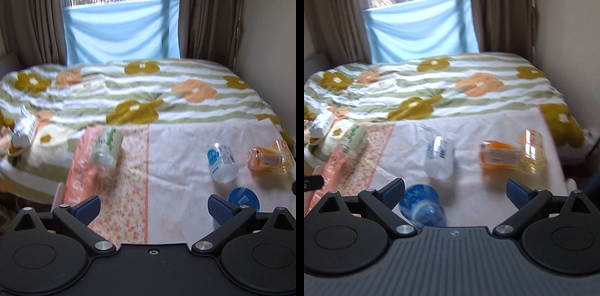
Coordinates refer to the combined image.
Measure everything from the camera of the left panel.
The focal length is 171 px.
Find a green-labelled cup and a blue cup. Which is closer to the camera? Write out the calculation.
Green-labelled cup: pixel (107, 148), depth ≈ 35.9 cm
Blue cup: pixel (244, 200), depth ≈ 24.8 cm
Depths: 24.8 < 35.9
Closer: blue cup
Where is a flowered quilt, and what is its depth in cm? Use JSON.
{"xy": [135, 95], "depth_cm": 91.6}
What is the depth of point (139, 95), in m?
0.914
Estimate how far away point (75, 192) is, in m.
0.347
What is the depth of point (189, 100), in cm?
87.8
